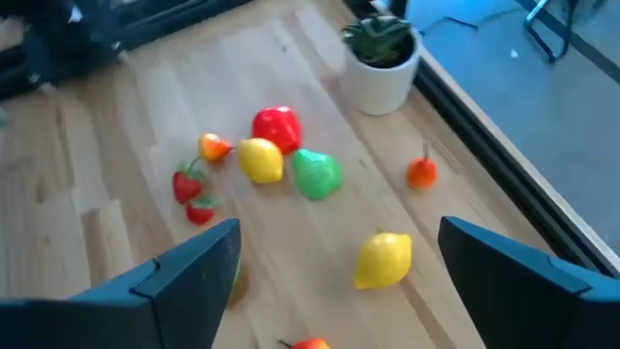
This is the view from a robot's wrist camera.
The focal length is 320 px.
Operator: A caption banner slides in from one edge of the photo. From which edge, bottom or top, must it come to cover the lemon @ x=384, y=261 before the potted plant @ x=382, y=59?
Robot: bottom
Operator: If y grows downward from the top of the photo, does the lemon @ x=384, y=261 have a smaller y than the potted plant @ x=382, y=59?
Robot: no
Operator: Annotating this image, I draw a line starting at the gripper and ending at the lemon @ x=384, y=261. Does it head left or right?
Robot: right
